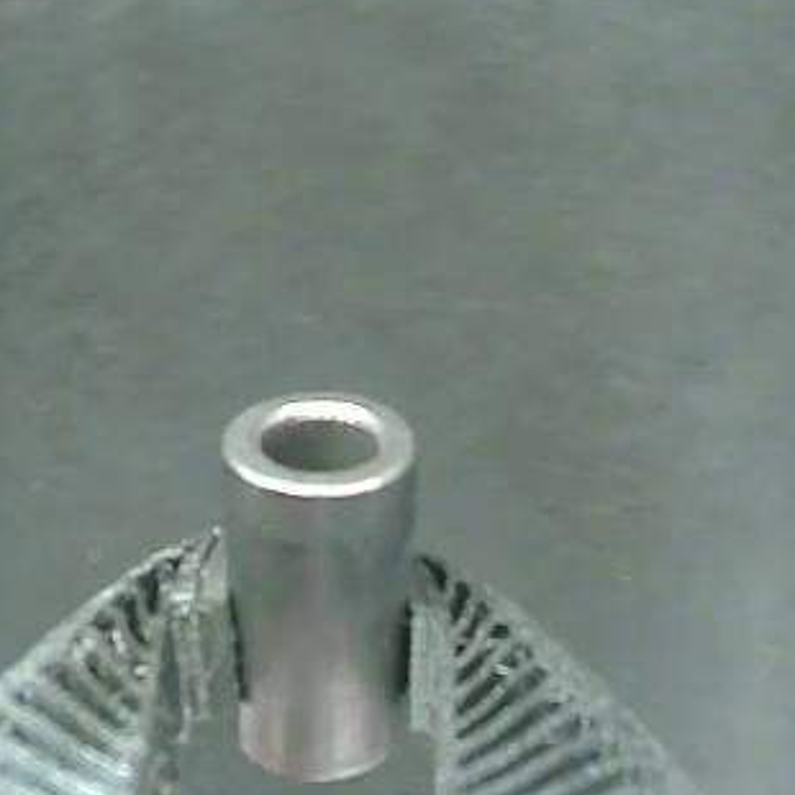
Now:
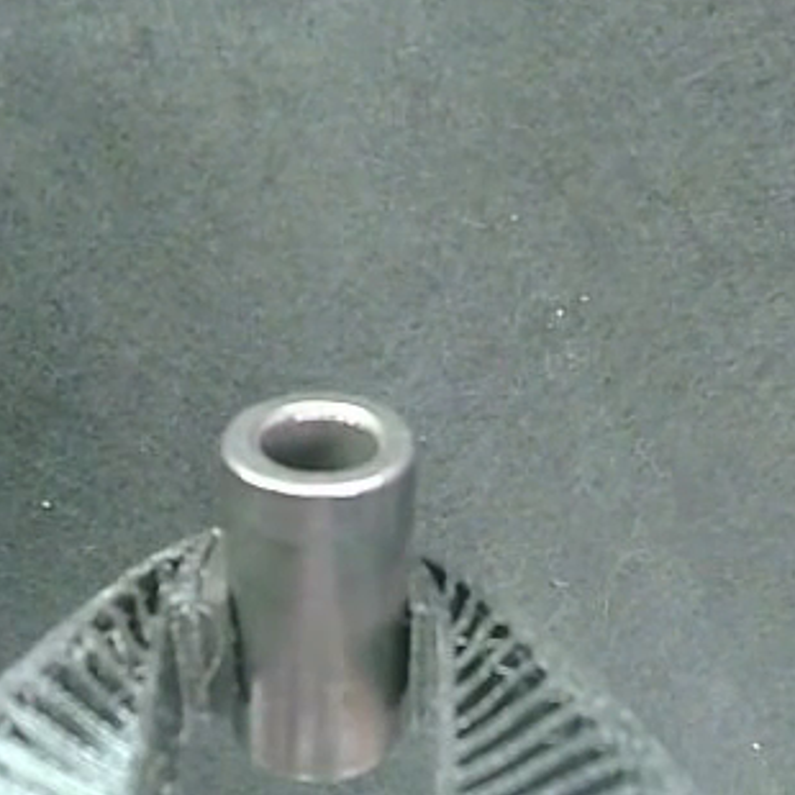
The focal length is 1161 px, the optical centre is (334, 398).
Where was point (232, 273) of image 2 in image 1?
[582, 239]
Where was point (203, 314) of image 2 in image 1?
[547, 271]
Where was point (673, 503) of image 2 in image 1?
out of view
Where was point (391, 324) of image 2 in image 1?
[723, 320]
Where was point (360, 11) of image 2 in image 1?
[770, 10]
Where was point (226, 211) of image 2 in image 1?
[591, 179]
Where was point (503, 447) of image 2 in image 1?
out of view
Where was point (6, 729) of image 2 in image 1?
on the gripper
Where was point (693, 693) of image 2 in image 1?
out of view
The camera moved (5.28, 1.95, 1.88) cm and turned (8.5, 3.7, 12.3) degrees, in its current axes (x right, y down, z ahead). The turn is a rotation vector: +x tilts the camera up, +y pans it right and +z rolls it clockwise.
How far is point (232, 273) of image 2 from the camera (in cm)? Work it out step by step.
In image 1: (582, 239)
Lens distortion: small
Without the rotation = (582, 239) rotated by (-8.5, -3.7, -12.3) degrees = (482, 372)
Shift in x = 482 - 232 = 250 px
Pixels from centre = 482 - 334 = 148 px
Depth = (focal length × move right - pixels from centre × move ahead) / shift = (1161 × 5.28 - 148 × 1.88) / 250 = (6130.08 - 278.24) / 250 = 5851.84 / 250 = 23.4 cm
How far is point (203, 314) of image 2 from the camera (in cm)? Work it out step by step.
In image 1: (547, 271)
Lens distortion: small
Without the rotation = (547, 271) rotated by (-8.5, -3.7, -12.3) degrees = (456, 409)
Shift in x = 456 - 203 = 253 px
Pixels from centre = 456 - 334 = 122 px
Depth = (focal length × move right - pixels from centre × move ahead) / shift = (1161 × 5.28 - 122 × 1.88) / 253 = (6130.08 - 229.36) / 253 = 5900.72 / 253 = 23.3 cm
